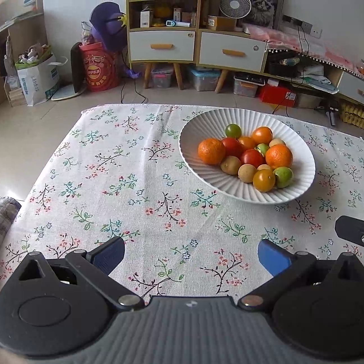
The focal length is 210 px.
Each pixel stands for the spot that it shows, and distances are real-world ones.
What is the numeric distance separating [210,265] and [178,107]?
32.6cm

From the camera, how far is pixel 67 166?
0.315m

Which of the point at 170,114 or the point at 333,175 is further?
the point at 170,114

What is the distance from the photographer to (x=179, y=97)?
3.728 ft

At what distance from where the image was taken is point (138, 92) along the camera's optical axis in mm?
1171

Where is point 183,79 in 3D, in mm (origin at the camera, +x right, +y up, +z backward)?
(4, 636, -1188)

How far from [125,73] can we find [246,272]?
4.502ft

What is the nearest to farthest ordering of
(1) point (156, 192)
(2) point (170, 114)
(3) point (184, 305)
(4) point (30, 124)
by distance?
(3) point (184, 305), (1) point (156, 192), (2) point (170, 114), (4) point (30, 124)

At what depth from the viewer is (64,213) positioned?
254mm

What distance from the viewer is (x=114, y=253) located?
0.405 feet

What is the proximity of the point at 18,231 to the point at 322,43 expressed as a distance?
5.757 ft

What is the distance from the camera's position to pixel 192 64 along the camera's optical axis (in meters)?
1.120

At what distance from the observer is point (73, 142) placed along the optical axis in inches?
13.99

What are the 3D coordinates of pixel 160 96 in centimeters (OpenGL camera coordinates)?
(-12.9, 49.7, -113.9)

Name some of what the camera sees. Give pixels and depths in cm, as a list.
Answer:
- floral tablecloth [130,179]: 29.7 cm
- white ribbed bowl [296,193]: 23.2 cm

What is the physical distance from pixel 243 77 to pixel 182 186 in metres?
1.072

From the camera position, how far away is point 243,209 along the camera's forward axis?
266 millimetres

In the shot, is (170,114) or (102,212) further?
(170,114)
